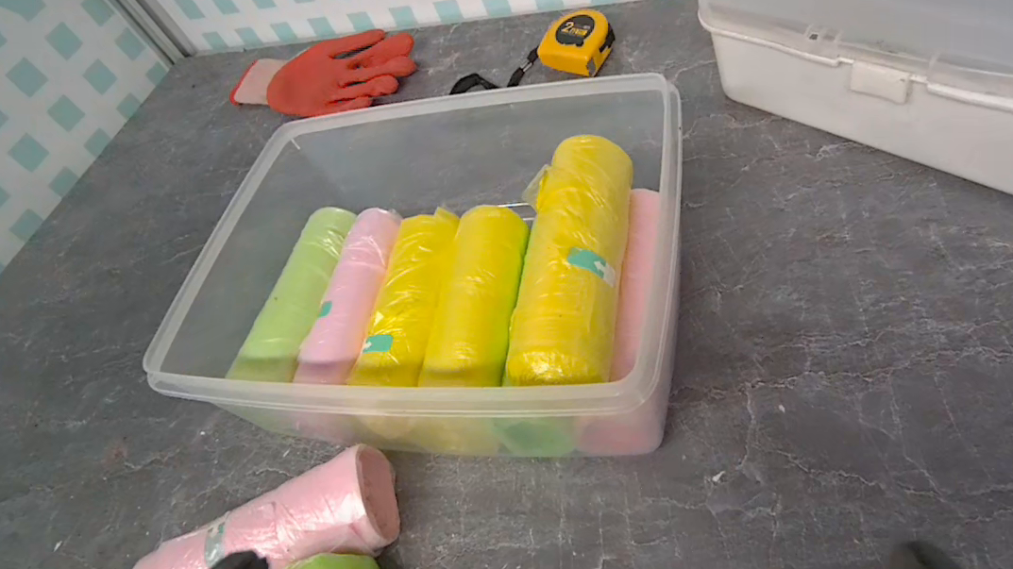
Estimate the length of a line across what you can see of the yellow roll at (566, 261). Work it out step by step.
Physical size ~ 4.7 cm
Opposite edges: (526, 257), (616, 268)
Size in pixels = sqrt((616 - 526)**2 + (268 - 257)**2) = 91 px
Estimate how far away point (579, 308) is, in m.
0.29
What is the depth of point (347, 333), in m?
0.40
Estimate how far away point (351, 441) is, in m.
0.39
